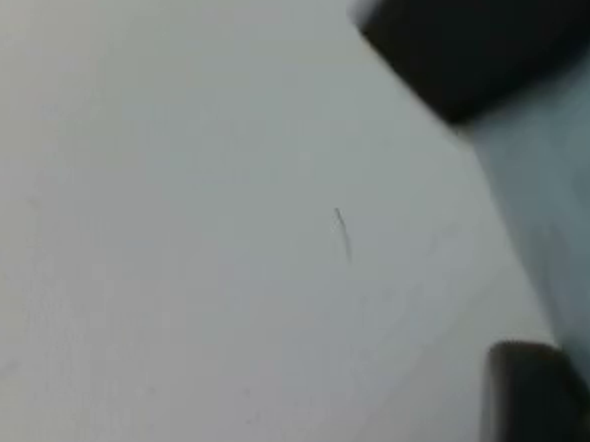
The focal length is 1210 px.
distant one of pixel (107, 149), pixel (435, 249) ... pixel (435, 249)
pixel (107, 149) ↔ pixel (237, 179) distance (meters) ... 0.070
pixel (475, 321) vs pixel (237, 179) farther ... pixel (475, 321)
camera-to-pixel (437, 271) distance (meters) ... 0.650
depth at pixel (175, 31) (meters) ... 0.528
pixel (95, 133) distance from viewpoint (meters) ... 0.513
